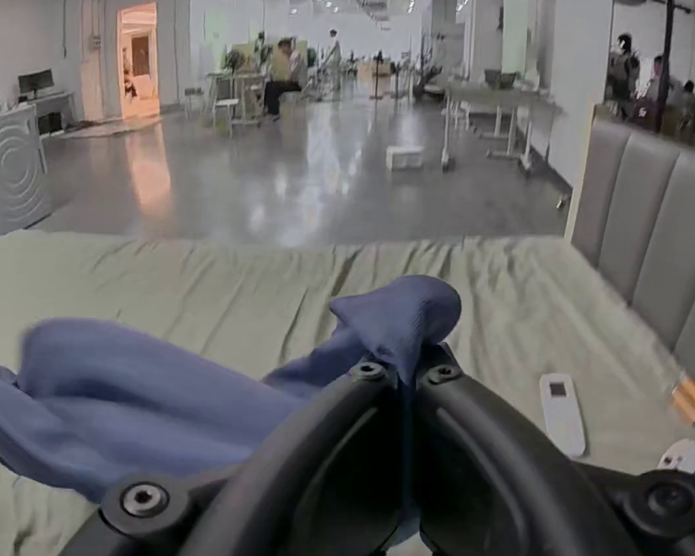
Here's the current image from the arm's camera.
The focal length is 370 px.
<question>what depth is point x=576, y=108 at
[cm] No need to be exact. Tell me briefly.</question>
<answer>The z-distance from the camera to point x=576, y=108 is 220 centimeters.</answer>
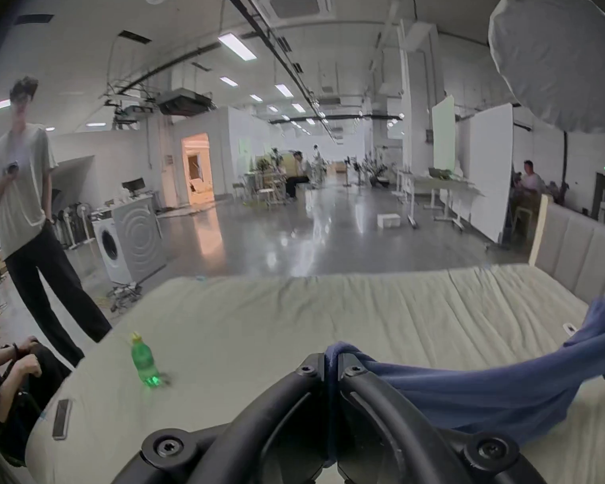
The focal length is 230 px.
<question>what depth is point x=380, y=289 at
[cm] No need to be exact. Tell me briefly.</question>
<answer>The z-distance from the camera to point x=380, y=289 is 82 centimeters.</answer>
